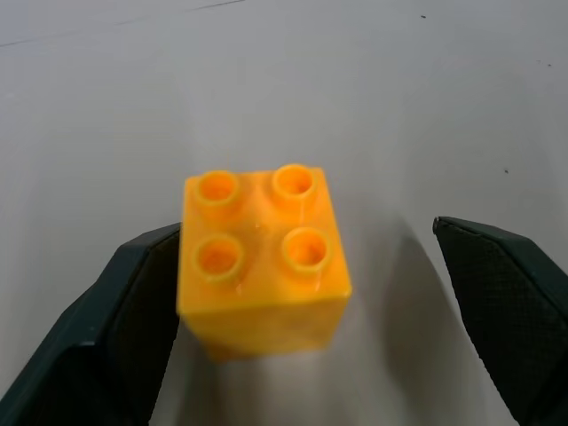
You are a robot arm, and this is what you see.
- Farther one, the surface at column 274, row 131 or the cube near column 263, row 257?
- the surface at column 274, row 131
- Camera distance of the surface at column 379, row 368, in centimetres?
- 9.1 centimetres
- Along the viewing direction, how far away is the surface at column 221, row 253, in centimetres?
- 7.2 centimetres
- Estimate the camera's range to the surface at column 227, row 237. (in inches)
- 2.8 inches
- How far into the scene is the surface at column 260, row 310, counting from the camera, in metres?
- 0.070 metres
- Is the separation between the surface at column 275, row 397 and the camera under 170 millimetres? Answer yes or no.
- yes
